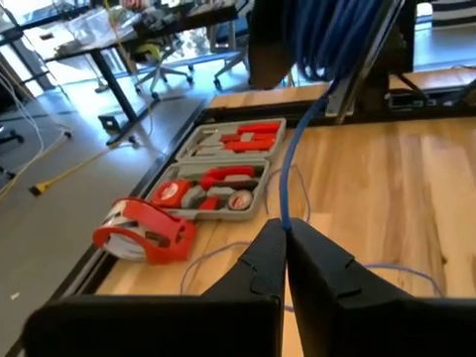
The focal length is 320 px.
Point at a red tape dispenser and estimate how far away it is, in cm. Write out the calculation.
Position in the image: (141, 233)
Endpoints: (106, 218), (187, 254)
Apparent size = √((187 − 106)² + (254 − 218)²) = 89 px
Actual size ≈ 12.1 cm
Depth = focal length × actual size / apparent size = 320 × 12.1 / 89 = 43.5 cm
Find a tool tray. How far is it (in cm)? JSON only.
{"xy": [184, 172], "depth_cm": 58.6}
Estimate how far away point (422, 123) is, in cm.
53.6
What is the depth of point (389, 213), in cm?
41.7
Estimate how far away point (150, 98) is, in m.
3.306
